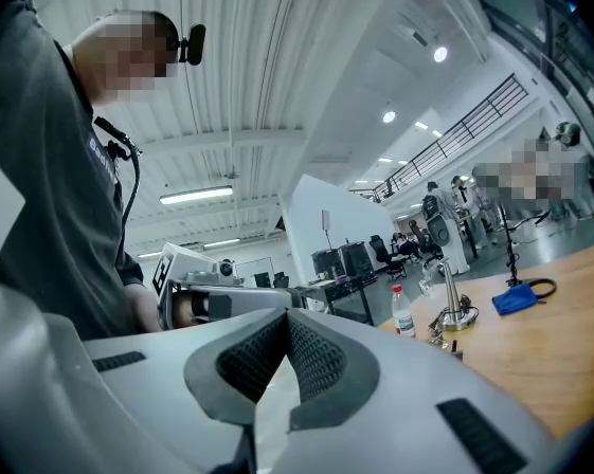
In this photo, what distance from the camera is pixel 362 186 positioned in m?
5.049

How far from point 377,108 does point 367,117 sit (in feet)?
0.936

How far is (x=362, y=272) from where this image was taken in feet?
11.979

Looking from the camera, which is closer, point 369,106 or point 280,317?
point 280,317

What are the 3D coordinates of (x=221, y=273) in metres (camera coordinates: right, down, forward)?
(-0.090, 0.044, 0.179)

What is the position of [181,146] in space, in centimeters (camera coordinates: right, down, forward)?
(-133.4, -105.4, 145.8)

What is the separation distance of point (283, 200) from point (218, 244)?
2.311m

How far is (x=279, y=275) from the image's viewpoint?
3.976 metres

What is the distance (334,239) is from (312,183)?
149.7 centimetres

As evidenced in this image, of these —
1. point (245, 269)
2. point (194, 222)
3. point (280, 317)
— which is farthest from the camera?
point (245, 269)

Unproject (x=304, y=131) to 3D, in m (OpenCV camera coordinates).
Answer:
(0.111, -1.466, 1.990)

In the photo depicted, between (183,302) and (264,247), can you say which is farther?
(264,247)

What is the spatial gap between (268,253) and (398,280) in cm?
341.9

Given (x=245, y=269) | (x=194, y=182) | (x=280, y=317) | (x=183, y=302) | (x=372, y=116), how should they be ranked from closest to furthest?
(x=280, y=317)
(x=183, y=302)
(x=194, y=182)
(x=372, y=116)
(x=245, y=269)

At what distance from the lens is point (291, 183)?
2977 millimetres

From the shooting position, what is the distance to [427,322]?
51.3 cm

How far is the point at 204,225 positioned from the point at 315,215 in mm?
2950

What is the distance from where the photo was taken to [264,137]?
1801 millimetres

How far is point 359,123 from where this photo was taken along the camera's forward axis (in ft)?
9.522

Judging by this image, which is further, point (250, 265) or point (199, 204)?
point (250, 265)

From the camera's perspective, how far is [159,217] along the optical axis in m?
2.892

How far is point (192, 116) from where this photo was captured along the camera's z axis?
1.304 m

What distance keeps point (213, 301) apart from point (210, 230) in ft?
15.678
